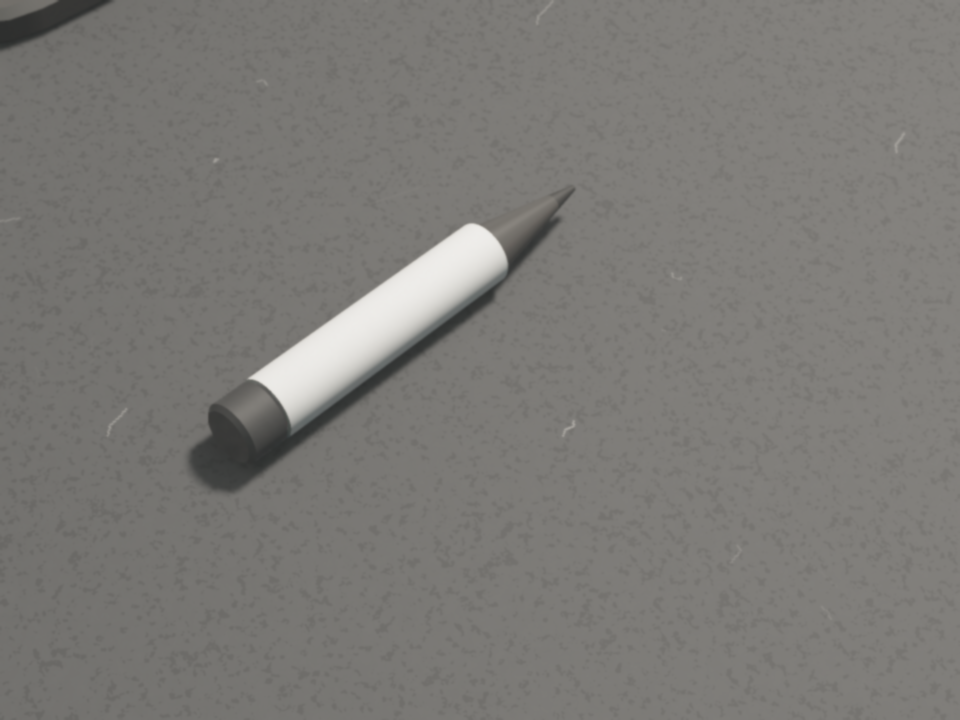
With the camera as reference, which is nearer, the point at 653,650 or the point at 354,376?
the point at 653,650

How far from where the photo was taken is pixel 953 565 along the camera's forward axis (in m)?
0.357

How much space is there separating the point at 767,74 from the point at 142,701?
0.213 metres

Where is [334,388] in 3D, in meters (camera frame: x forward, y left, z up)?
(0.360, 0.028, -0.005)

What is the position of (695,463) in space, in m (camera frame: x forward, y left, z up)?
(0.367, -0.042, -0.020)

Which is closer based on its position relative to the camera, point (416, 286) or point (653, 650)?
point (653, 650)

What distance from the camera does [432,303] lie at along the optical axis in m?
0.373

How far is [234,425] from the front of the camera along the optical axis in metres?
0.349

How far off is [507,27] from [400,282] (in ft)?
0.323

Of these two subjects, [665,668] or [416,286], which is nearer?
[665,668]

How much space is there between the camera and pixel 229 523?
0.349m

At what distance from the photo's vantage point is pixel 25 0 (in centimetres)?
42.3

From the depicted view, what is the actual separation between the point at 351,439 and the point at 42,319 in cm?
6.8

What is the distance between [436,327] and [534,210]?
35mm

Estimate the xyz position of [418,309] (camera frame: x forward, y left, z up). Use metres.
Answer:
(0.371, 0.012, 0.010)

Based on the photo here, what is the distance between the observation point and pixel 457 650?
1.103ft

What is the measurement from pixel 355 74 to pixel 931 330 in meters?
0.141

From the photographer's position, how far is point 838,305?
1.304 feet

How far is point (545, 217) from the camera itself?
15.57 inches

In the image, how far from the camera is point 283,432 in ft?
1.163

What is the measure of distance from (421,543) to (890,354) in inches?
4.30
